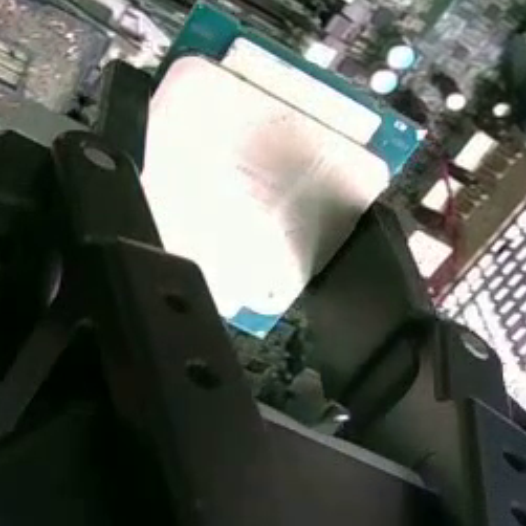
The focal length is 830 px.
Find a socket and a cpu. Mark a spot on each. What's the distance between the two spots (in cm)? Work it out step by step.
Socket: pixel (5, 42), depth ≈ 26.9 cm
Cpu: pixel (271, 179), depth ≈ 14.8 cm
Gap across the image ≈ 8.9 cm
Depth gap = 26.9 − 14.8 = 12.1 cm
Distance = √(gap across the image² + depth gap²) = √(8.9² + 12.1²) = 15.0 cm
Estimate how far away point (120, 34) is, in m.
0.267
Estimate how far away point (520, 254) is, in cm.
24.9
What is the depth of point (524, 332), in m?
0.231
